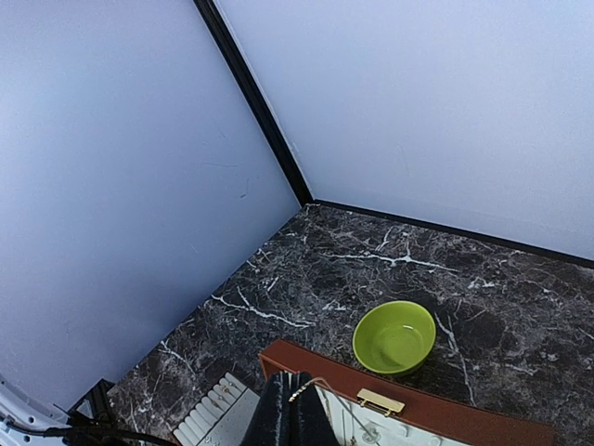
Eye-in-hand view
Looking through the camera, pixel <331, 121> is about 64 centimeters away.
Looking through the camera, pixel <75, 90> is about 49 centimeters away.
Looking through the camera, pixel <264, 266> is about 71 centimeters away.
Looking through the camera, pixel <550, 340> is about 30 centimeters away.
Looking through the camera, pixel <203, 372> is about 54 centimeters away.
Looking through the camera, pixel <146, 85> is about 58 centimeters away.
